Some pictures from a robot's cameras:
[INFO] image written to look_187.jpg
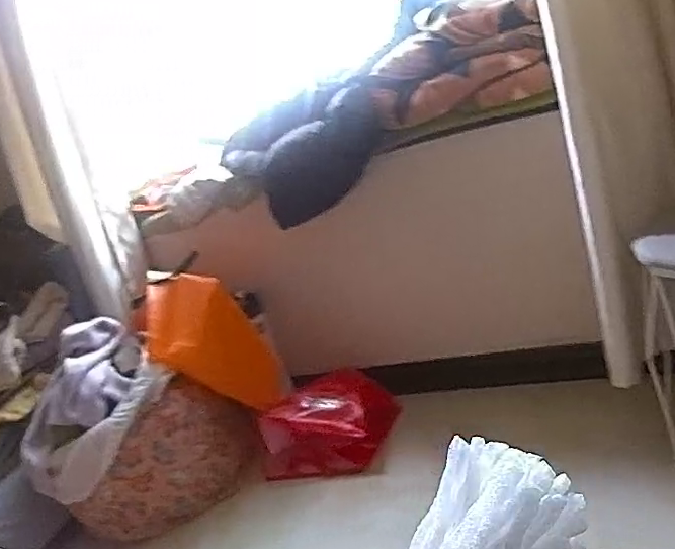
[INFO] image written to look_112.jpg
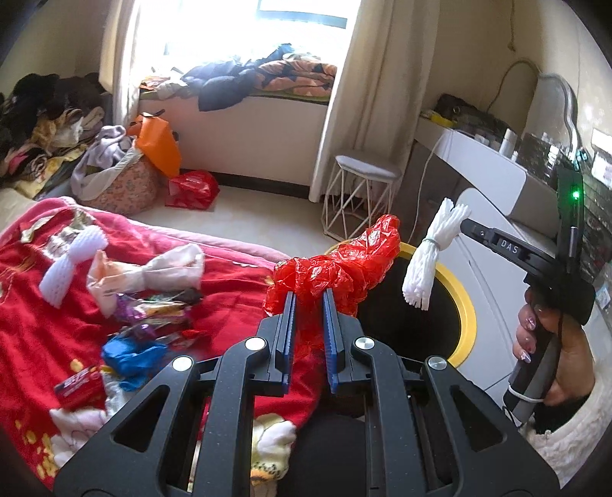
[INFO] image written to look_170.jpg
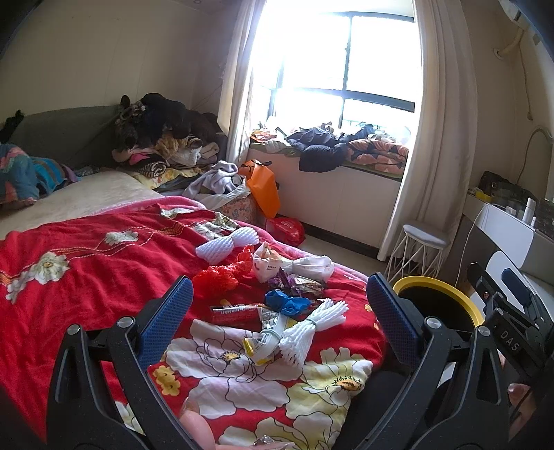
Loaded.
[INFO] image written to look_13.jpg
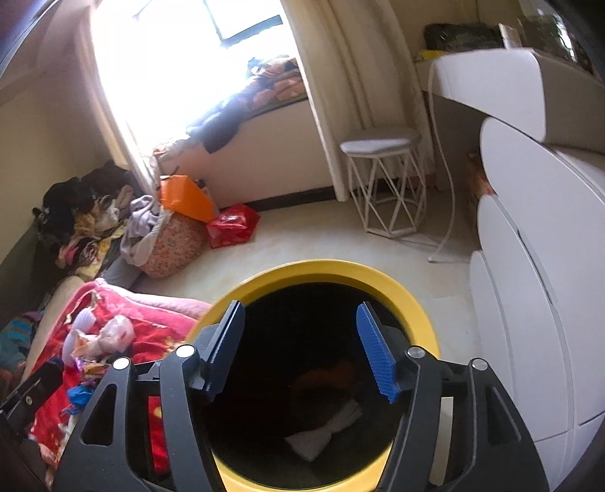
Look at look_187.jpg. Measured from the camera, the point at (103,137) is 1.92 meters away.
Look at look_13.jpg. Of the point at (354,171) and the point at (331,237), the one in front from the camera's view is the point at (354,171).
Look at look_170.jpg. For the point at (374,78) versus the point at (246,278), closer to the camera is the point at (246,278).
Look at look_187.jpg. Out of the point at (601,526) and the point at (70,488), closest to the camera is the point at (601,526).
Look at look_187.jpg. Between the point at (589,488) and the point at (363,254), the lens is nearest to the point at (589,488).
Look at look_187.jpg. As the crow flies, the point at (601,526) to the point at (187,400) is 1.02 meters.
